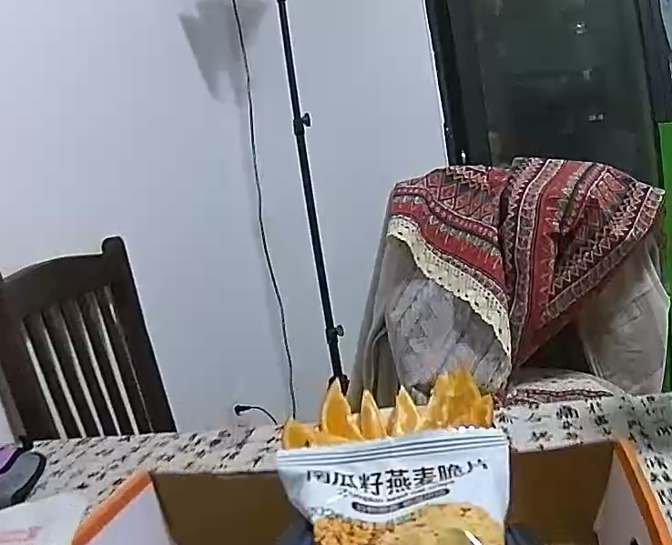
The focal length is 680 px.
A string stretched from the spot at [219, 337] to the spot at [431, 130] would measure 0.83 m.
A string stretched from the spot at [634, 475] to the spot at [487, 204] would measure 0.92 m.
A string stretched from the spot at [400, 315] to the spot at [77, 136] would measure 0.71 m.
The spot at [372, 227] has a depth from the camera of 1.89 m.
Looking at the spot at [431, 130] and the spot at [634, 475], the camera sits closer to the spot at [634, 475].
